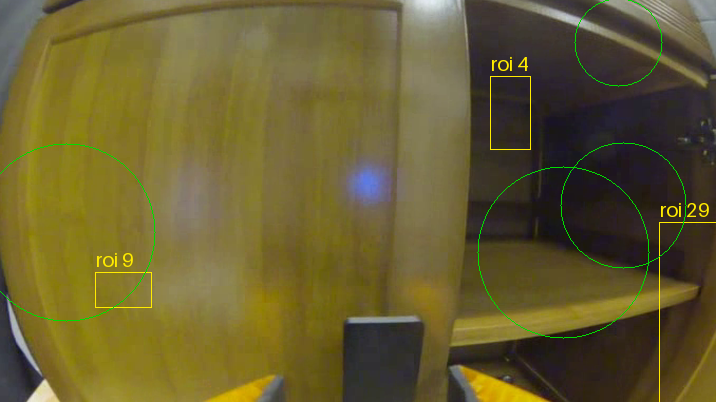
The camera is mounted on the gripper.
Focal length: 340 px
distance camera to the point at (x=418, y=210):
15.0 cm
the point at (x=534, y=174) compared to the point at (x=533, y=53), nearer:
the point at (x=533, y=53)
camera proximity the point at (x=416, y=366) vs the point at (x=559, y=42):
the point at (x=416, y=366)
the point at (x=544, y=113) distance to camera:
51.2 cm
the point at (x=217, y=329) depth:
15.1 cm
